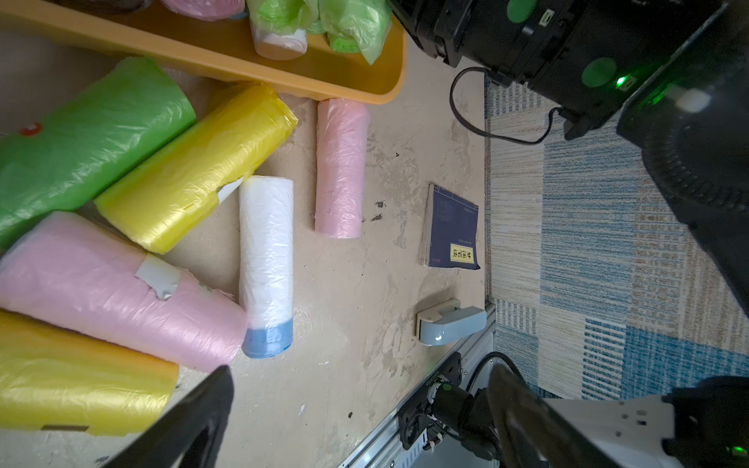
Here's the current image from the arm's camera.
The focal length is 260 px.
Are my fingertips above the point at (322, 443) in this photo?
Yes
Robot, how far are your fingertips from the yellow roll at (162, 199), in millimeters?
156 mm
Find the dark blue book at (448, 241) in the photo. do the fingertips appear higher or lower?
Lower
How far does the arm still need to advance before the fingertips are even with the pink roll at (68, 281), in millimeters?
44 mm
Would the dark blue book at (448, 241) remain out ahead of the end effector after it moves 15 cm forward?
Yes
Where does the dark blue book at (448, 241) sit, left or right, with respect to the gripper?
Right
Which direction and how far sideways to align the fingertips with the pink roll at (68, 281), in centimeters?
14.8 cm to the left
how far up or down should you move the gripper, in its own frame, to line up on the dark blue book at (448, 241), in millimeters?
144 mm down
